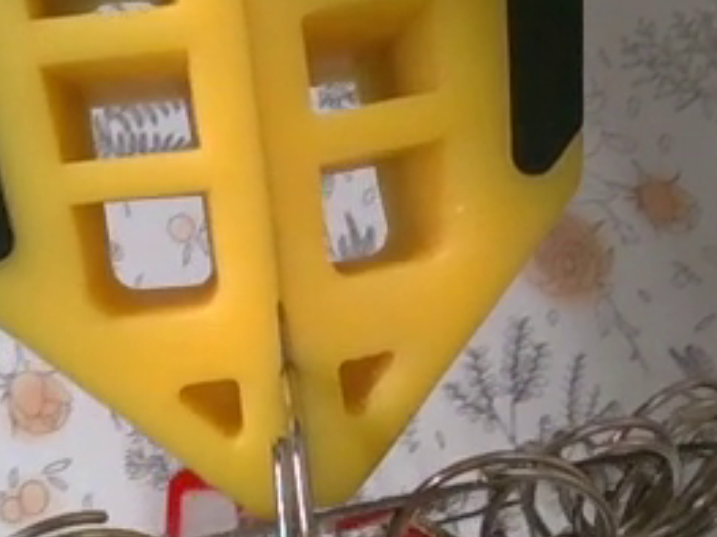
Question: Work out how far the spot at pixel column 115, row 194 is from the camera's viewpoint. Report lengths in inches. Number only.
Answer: 3.2

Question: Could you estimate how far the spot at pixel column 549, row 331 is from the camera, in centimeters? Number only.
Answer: 32.3

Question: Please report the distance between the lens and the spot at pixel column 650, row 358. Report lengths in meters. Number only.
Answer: 0.324

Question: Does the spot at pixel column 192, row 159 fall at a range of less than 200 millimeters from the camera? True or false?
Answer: true

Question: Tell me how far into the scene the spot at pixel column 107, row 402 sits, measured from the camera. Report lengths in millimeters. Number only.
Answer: 87

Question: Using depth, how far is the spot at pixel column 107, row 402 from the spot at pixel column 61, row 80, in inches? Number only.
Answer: 1.0

